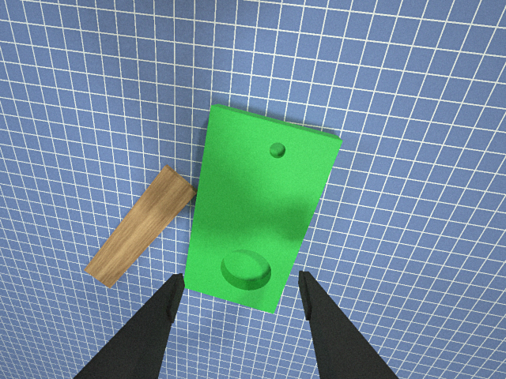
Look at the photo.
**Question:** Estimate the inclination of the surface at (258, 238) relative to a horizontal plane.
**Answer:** about 0 deg

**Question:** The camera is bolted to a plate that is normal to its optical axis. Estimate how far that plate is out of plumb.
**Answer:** about 66 deg

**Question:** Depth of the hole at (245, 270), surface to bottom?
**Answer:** about 11 millimetres

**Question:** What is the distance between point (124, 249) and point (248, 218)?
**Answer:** about 132 millimetres

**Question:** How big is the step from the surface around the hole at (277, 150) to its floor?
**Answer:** about 6 millimetres

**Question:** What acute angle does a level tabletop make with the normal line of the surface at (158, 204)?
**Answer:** about 90 deg

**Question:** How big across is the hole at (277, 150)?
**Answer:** about 10 millimetres

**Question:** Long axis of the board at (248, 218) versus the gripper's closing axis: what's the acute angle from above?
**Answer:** about 75 deg

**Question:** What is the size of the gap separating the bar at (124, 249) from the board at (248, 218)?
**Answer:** about 4 millimetres

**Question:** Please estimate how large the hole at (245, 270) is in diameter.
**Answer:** about 42 millimetres

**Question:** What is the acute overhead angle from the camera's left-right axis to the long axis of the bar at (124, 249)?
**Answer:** about 48 deg

